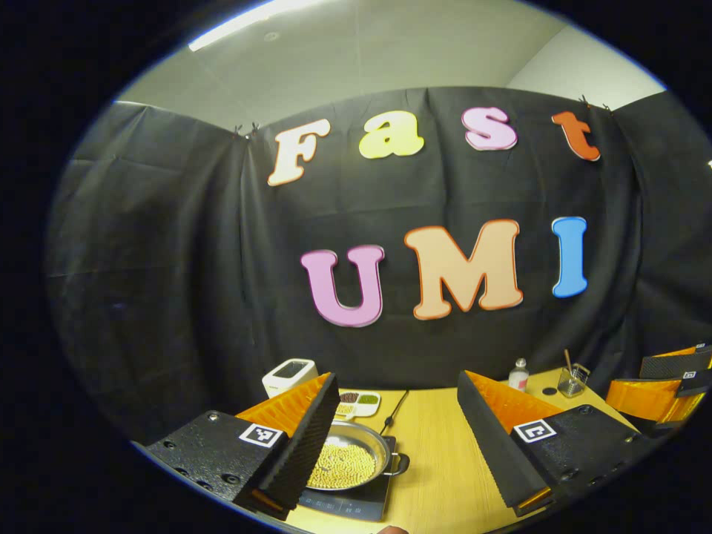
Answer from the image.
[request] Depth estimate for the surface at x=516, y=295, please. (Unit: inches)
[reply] Somewhere near 23.2in.
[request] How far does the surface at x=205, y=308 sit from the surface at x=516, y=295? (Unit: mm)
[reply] About 1059mm.
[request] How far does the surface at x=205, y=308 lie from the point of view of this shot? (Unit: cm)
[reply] Around 74.1cm.
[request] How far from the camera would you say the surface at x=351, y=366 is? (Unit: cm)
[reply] The surface at x=351, y=366 sits about 77.0cm away.
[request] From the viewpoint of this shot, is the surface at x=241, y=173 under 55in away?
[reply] Yes.
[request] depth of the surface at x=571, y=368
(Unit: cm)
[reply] Estimated at 45.9cm.
